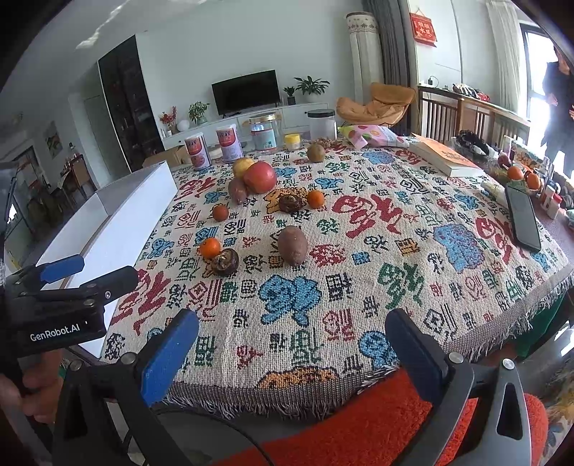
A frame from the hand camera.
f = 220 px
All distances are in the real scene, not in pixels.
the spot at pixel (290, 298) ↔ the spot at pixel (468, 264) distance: 25.6 centimetres
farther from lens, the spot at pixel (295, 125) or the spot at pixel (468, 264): the spot at pixel (295, 125)
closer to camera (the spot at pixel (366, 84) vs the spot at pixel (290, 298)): the spot at pixel (290, 298)
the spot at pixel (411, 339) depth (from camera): 7.8 centimetres
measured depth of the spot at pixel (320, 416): 16.6 centimetres
